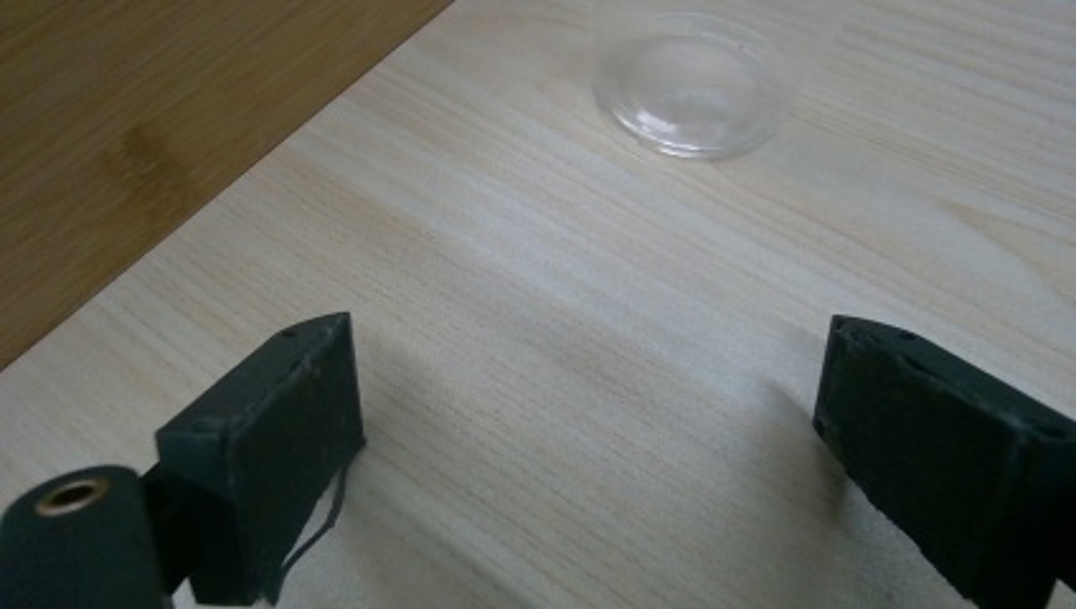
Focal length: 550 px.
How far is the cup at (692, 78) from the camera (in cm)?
14.5
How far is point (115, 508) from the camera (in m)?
0.050
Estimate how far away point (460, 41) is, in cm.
15.3
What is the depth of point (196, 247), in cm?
12.0
